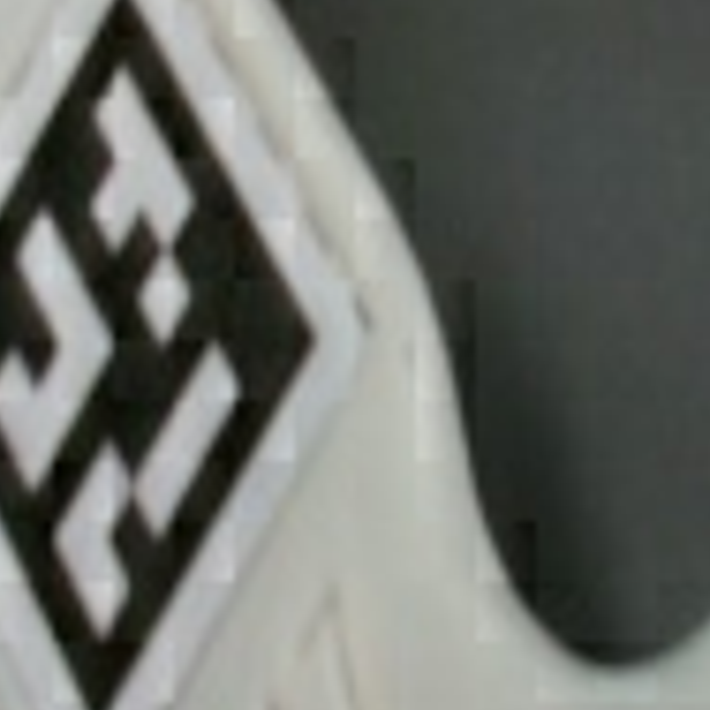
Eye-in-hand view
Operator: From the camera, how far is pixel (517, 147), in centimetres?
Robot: 11.2
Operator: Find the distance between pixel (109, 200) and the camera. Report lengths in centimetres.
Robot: 8.1
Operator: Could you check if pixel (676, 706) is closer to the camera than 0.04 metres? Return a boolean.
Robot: False
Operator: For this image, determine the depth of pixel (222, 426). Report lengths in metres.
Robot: 0.075
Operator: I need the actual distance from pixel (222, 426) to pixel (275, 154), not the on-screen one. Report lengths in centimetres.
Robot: 1.0
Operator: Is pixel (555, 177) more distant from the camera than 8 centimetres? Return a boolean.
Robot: True
